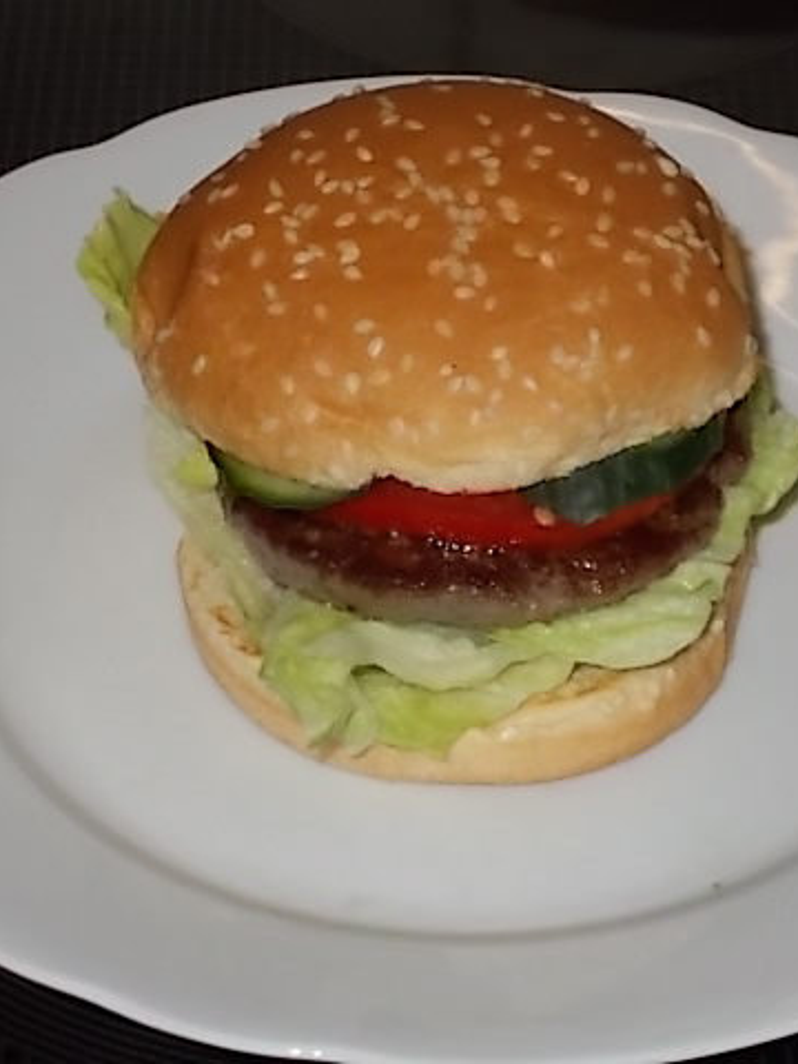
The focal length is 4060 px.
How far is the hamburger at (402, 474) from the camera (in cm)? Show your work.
Opposite edges: (154, 428), (797, 432)
True size ~ 11.3 cm
Size in pixels = sqrt((797 - 154)**2 + (432 - 428)**2) = 643 px
Distance = focal length * true size / size in pixels = 4060 * 11.3 / 643 = 71.3 cm
